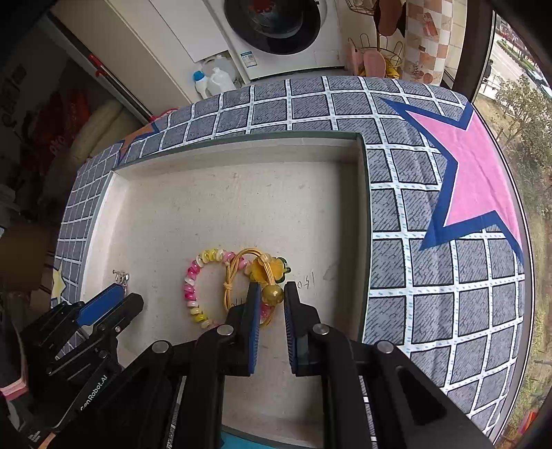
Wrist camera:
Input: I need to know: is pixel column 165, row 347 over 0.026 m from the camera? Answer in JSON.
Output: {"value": true}
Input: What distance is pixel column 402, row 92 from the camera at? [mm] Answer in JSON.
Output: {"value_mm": 157}
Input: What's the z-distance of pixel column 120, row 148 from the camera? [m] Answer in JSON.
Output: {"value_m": 0.280}
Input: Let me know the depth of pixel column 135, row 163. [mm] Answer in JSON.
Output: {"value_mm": 196}
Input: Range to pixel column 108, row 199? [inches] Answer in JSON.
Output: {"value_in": 8.4}
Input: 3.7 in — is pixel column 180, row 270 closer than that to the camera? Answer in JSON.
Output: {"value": false}
